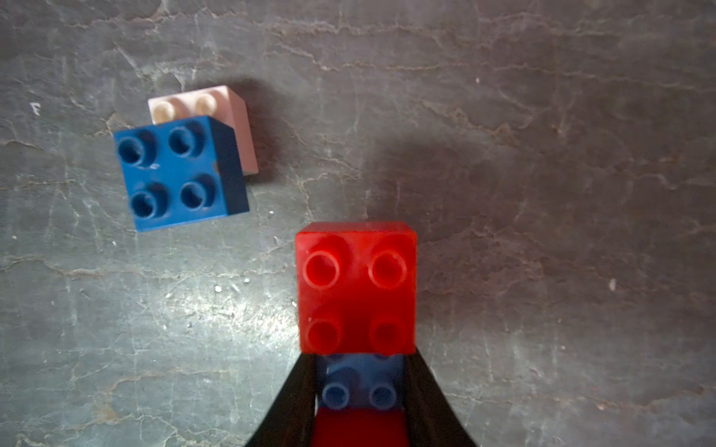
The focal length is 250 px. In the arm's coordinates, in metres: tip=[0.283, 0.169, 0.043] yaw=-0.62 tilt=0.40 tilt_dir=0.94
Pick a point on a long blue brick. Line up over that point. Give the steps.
Long blue brick: pixel (360, 387)
Going straight down, the gripper lands at: (354, 362)
Gap right in the picture ~ 0.002 m
Gap up in the picture ~ 0.001 m
Picture right, in the arm's axes = (cos(yaw), sin(yaw)) = (cos(-0.62), sin(-0.62)) = (0.814, -0.581)
Picture up, in the arm's axes = (-sin(yaw), cos(yaw)) = (0.581, 0.814)
Move = gap right * picture right + gap up * picture up = 0.002 * (0.814, -0.581) + 0.001 * (0.581, 0.814) = (0.002, 0.000) m
Target = tip + move = (0.283, 0.169) + (0.002, 0.000) = (0.285, 0.169) m
Length of the move = sqrt(0.002**2 + 0.000**2) = 0.002 m
Already lined up (within 0.02 m)? 0.002 < 0.02, so yes
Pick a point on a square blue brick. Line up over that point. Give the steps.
Square blue brick: pixel (179, 174)
Going straight down, the gripper lands at: (354, 362)
Gap right in the picture ~ -0.060 m
Gap up in the picture ~ 0.064 m
Picture right, in the arm's axes = (cos(yaw), sin(yaw)) = (cos(-0.62), sin(-0.62)) = (0.814, -0.581)
Picture up, in the arm's axes = (-sin(yaw), cos(yaw)) = (0.581, 0.814)
Move = gap right * picture right + gap up * picture up = -0.060 * (0.814, -0.581) + 0.064 * (0.581, 0.814) = (-0.012, 0.087) m
Target = tip + move = (0.283, 0.169) + (-0.012, 0.087) = (0.271, 0.256) m
Length of the move = sqrt((-0.012)**2 + 0.087**2) = 0.088 m
Already lined up (within 0.02 m)? 0.088 >= 0.02, so no
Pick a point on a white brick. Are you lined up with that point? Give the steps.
White brick: pixel (236, 116)
Going straight down, the gripper lands at: (354, 362)
Gap right in the picture ~ -0.050 m
Gap up in the picture ~ 0.089 m
Picture right, in the arm's axes = (cos(yaw), sin(yaw)) = (cos(-0.62), sin(-0.62)) = (0.814, -0.581)
Picture up, in the arm's axes = (-sin(yaw), cos(yaw)) = (0.581, 0.814)
Move = gap right * picture right + gap up * picture up = -0.050 * (0.814, -0.581) + 0.089 * (0.581, 0.814) = (0.011, 0.101) m
Target = tip + move = (0.283, 0.169) + (0.011, 0.101) = (0.294, 0.270) m
Length of the move = sqrt(0.011**2 + 0.101**2) = 0.102 m
Lined up (within 0.02 m)? 0.102 >= 0.02, so no
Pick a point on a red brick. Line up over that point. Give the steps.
Red brick: pixel (357, 287)
Going straight down, the gripper lands at: (354, 362)
Gap right in the picture ~ -0.001 m
Gap up in the picture ~ 0.035 m
Picture right, in the arm's axes = (cos(yaw), sin(yaw)) = (cos(-0.62), sin(-0.62)) = (0.814, -0.581)
Picture up, in the arm's axes = (-sin(yaw), cos(yaw)) = (0.581, 0.814)
Move = gap right * picture right + gap up * picture up = -0.001 * (0.814, -0.581) + 0.035 * (0.581, 0.814) = (0.020, 0.029) m
Target = tip + move = (0.283, 0.169) + (0.020, 0.029) = (0.303, 0.198) m
Length of the move = sqrt(0.020**2 + 0.029**2) = 0.035 m
Already lined up (within 0.02 m)? 0.035 >= 0.02, so no
